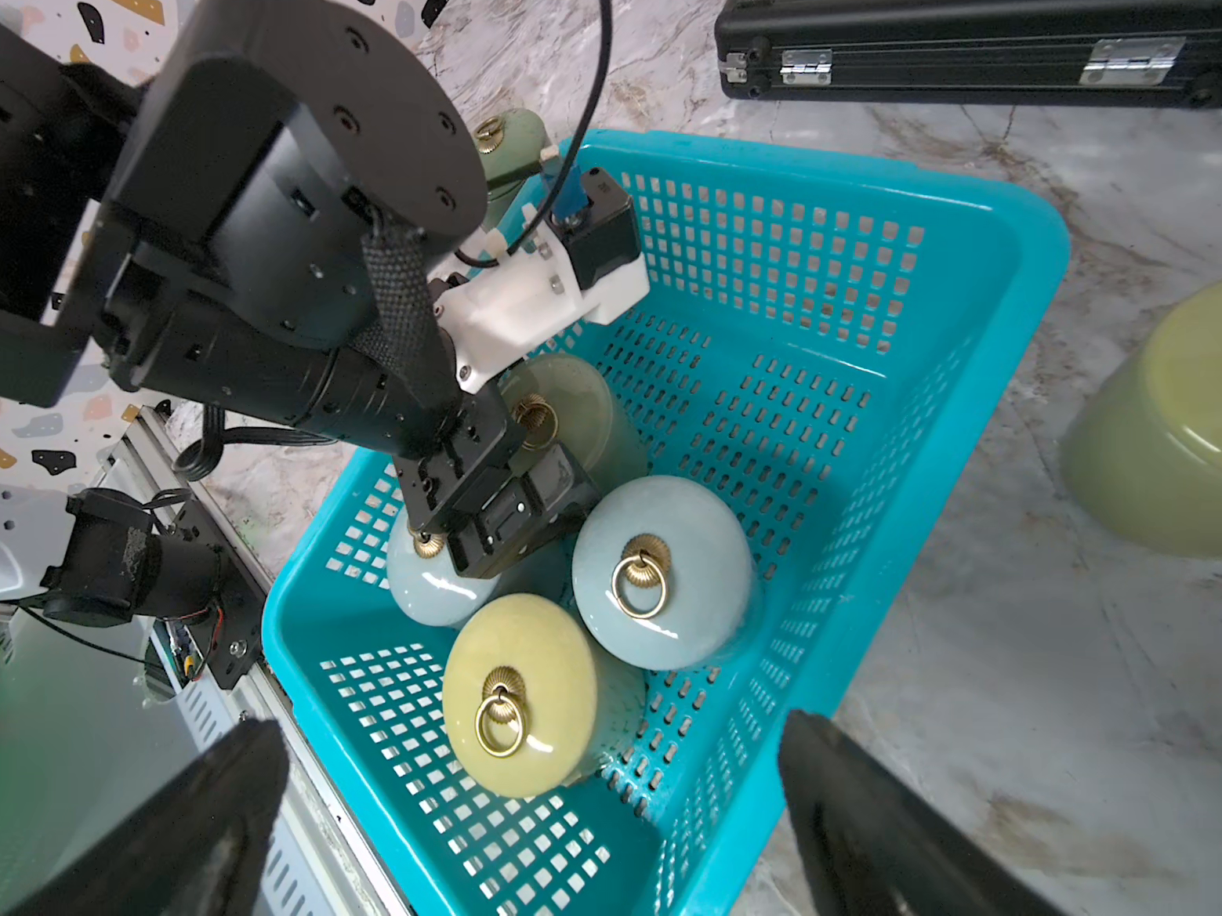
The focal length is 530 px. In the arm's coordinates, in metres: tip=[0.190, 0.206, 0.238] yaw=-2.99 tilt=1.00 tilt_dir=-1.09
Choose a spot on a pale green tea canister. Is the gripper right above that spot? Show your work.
Pale green tea canister: at (567, 399)
Where the gripper would land: (722, 731)
Offset right in the image: about -0.047 m
Offset up in the image: about 0.148 m
Image right, in the arm's axes = (cos(yaw), sin(yaw)) = (cos(-2.99), sin(-2.99)) = (-0.989, -0.151)
Image up, in the arm's axes = (-sin(yaw), cos(yaw)) = (0.151, -0.989)
Move = offset right * image right + offset up * image up = -0.047 * (-0.989, -0.151) + 0.148 * (0.151, -0.989) = (0.069, -0.139) m
New position = tip + move = (0.190, 0.206) + (0.069, -0.139) = (0.259, 0.067) m
Distance to move = sqrt(0.069^2 + (-0.139)^2) = 0.155 m
Lined up (within 0.02 m)? 0.155 >= 0.02, so no
